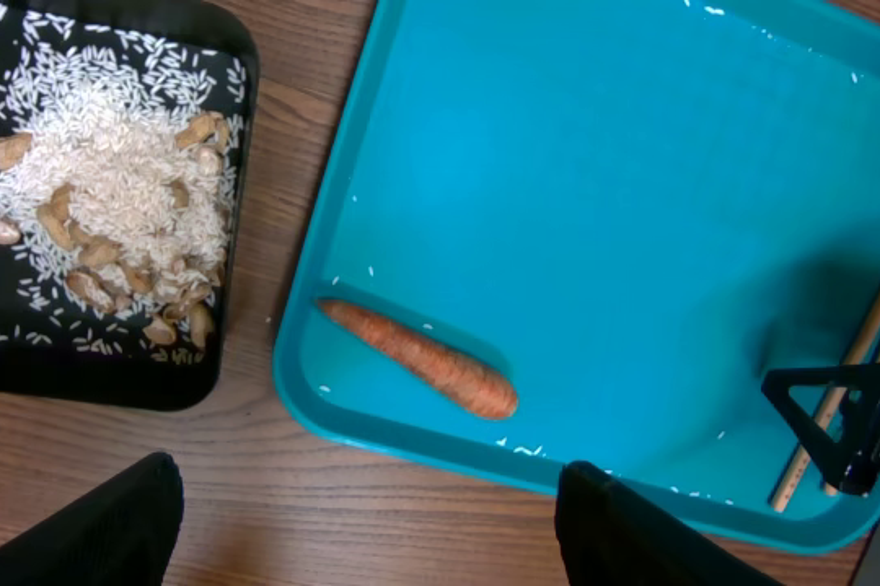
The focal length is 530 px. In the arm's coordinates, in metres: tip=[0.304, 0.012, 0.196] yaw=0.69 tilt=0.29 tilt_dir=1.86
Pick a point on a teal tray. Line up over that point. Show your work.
Teal tray: at (607, 192)
Spot straight below the gripper: (327, 288)
Error right in the picture ≈ 0.156 m
Error up in the picture ≈ 0.053 m
Picture right, in the arm's axes = (cos(yaw), sin(yaw)) = (cos(0.69), sin(0.69)) = (0.771, 0.637)
Picture up, in the arm's axes = (-sin(yaw), cos(yaw)) = (-0.637, 0.771)
Move = error right * picture right + error up * picture up = 0.156 * (0.771, 0.637) + 0.053 * (-0.637, 0.771) = (0.087, 0.140) m
New position = tip + move = (0.304, 0.012) + (0.087, 0.140) = (0.391, 0.152) m
Length of the move = sqrt(0.087^2 + 0.140^2) = 0.165 m
Already lined up (within 0.02 m)? 0.165 >= 0.02, so no
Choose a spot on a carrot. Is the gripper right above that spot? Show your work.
Carrot: at (473, 384)
Spot straight below the gripper: (327, 288)
Error right in the picture ≈ 0.078 m
Error up in the picture ≈ -0.050 m
Picture right, in the arm's axes = (cos(yaw), sin(yaw)) = (cos(0.69), sin(0.69)) = (0.771, 0.637)
Picture up, in the arm's axes = (-sin(yaw), cos(yaw)) = (-0.637, 0.771)
Move = error right * picture right + error up * picture up = 0.078 * (0.771, 0.637) + (-0.050) * (-0.637, 0.771) = (0.092, 0.011) m
New position = tip + move = (0.304, 0.012) + (0.092, 0.011) = (0.396, 0.023) m
Length of the move = sqrt(0.092^2 + 0.011^2) = 0.093 m
Lined up (within 0.02 m)? 0.093 >= 0.02, so no
